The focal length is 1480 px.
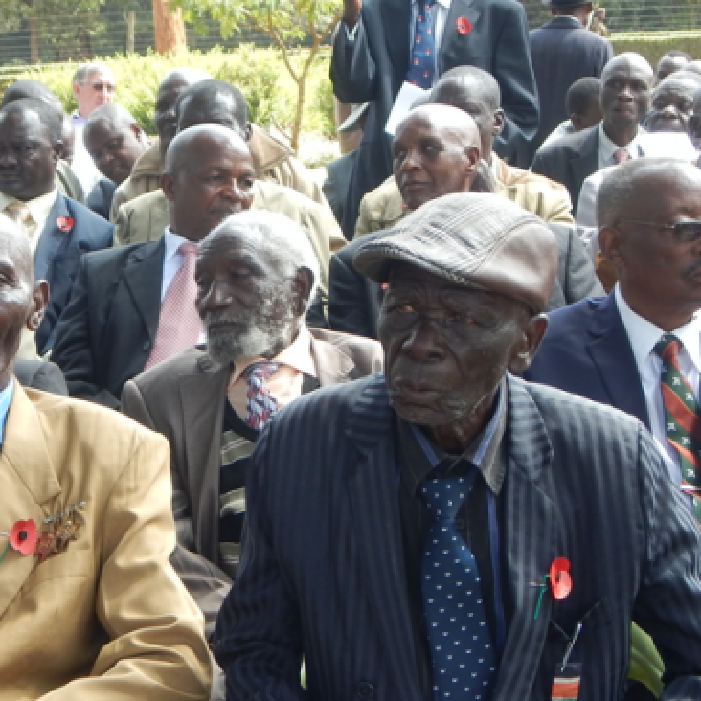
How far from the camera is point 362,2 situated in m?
7.79

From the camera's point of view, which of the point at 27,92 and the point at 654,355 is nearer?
the point at 654,355

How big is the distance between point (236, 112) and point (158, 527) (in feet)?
12.6

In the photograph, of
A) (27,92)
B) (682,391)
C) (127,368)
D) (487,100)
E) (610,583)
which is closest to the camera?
(610,583)

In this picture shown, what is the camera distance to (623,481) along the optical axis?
276 cm

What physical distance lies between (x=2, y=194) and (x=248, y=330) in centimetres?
289

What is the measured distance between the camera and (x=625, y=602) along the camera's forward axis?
2.73 m

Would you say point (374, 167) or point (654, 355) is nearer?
point (654, 355)

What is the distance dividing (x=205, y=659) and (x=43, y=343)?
304 cm

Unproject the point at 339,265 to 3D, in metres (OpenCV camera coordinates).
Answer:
(-0.04, -0.32, 5.56)

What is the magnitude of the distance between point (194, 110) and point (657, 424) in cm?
344

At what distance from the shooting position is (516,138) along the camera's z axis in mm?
8136

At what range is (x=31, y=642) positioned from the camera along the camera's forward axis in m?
2.97

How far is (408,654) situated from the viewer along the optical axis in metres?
2.69

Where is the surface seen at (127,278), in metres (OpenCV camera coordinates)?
(-0.78, -0.25, 5.21)

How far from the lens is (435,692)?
8.93 feet

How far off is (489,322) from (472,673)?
65 centimetres

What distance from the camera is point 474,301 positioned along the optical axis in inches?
107

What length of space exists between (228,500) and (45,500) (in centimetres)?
79

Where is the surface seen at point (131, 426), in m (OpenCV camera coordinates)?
(-0.48, 0.17, 3.23)

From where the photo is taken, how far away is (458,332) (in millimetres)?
2721

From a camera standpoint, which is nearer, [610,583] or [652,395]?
[610,583]

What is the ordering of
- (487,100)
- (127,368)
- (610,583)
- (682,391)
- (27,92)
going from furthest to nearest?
(27,92) → (487,100) → (127,368) → (682,391) → (610,583)
